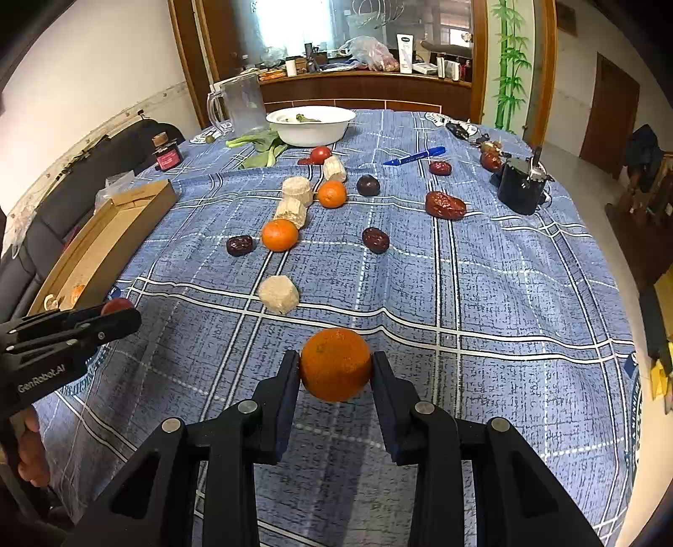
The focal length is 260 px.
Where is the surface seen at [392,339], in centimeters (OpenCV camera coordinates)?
(4.1, 3.4, 17.1)

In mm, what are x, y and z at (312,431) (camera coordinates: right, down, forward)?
(-12, 84, 138)

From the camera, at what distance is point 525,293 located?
7.05 inches

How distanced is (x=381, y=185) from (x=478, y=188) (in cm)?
12.6

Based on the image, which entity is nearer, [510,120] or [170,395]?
[170,395]

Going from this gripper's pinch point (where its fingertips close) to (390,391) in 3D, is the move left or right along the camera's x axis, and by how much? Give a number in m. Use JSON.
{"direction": "right", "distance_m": 0.019}

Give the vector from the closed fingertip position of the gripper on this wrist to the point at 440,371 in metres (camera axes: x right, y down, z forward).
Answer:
(0.070, 0.017, 0.024)

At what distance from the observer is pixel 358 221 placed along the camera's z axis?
0.25 meters

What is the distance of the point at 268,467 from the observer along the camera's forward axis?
12.4 centimetres

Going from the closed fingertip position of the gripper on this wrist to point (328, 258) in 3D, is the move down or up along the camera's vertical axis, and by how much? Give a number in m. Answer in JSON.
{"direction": "up", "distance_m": 0.064}

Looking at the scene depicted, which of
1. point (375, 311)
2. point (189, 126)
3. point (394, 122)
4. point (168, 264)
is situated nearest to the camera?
point (375, 311)

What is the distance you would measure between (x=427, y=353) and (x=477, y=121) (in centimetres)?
93.4

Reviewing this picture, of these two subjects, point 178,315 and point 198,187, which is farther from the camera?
point 198,187

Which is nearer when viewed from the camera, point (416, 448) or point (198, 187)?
point (416, 448)

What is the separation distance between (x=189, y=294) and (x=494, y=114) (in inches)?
45.14

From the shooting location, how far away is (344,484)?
115 millimetres

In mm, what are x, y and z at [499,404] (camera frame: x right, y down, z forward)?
(108, 75, 130)

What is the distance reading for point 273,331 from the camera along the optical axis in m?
0.19

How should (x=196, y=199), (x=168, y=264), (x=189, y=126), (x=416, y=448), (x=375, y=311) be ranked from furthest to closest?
(x=189, y=126), (x=196, y=199), (x=168, y=264), (x=375, y=311), (x=416, y=448)

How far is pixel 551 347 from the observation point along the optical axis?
0.14 metres

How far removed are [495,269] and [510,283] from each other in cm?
1.9

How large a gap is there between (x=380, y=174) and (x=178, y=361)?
0.30 meters

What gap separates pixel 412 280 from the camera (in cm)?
20.1

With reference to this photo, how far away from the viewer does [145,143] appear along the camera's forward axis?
0.94 meters

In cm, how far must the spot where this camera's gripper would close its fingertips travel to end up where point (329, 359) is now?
2.4

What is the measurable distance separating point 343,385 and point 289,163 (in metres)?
0.35

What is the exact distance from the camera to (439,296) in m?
0.19
